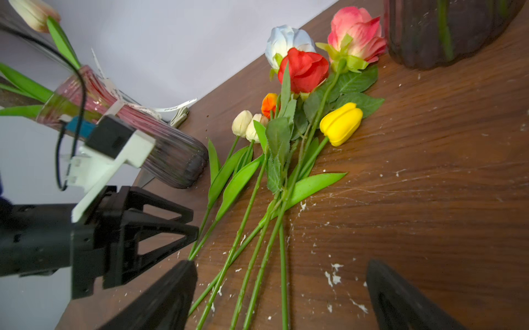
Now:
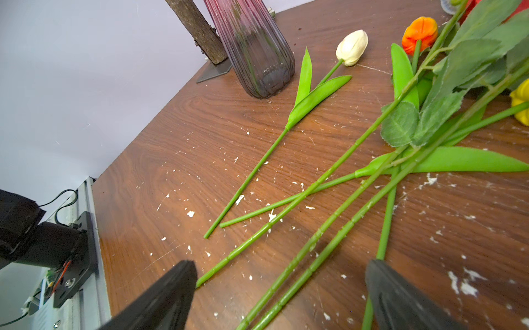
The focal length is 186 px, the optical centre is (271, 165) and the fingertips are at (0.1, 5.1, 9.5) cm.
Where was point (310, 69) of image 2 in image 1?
[215, 152]
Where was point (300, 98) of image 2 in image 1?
[213, 178]
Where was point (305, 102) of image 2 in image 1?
[218, 180]
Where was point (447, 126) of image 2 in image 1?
[296, 166]
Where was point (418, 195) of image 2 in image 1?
[299, 222]
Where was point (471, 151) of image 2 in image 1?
[312, 178]
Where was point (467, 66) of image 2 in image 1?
[285, 130]
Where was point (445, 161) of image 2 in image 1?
[303, 190]
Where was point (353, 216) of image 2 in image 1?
[262, 262]
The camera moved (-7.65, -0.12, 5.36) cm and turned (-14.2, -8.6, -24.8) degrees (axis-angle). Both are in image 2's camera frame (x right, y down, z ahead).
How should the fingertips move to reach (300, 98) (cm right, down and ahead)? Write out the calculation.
Match in image 1: (213, 178)
Lens distortion: small
Without the rotation = (213, 178) rotated by (14.2, 8.6, 24.8) degrees = (250, 114)
Disparity in x = 250 - 300 = -50 px
Pixels from centre = 250 - 271 = -21 px
Depth = (focal length × move right - pixels from centre × move ahead) / disparity = (186 × (-7.65) - (-21) × 5.36) / (-50) = (-1422.9 - (-112.56)) / (-50) = -1310.34 / (-50) = 26.2 cm
Right of the camera ≈ 4.1 cm
Down from the camera ≈ -8.8 cm
From the fingertips = (right, down, depth) - fingertips = (4.1, -8.8, 26.2) - (0.1, 5.1, 9.5) = (4.0, -13.9, 16.7) cm
Between the fingers? no
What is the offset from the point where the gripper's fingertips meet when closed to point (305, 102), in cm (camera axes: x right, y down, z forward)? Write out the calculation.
Match in image 1: (218, 180)
Lens distortion: small
Without the rotation = (218, 180) rotated by (14.2, 8.6, 24.8) degrees = (254, 117)
Disparity in x = 254 - 305 = -51 px
Pixels from centre = 254 - 271 = -17 px
Depth = (focal length × move right - pixels from centre × move ahead) / disparity = (186 × (-7.65) - (-17) × 5.36) / (-51) = (-1422.9 - (-91.12)) / (-51) = -1331.78 / (-51) = 26.1 cm
Right of the camera ≈ 4.8 cm
Down from the camera ≈ -8.3 cm
From the fingertips = (right, down, depth) - fingertips = (4.8, -8.3, 26.1) - (0.1, 5.1, 9.5) = (4.7, -13.4, 16.6) cm
Between the fingers? no
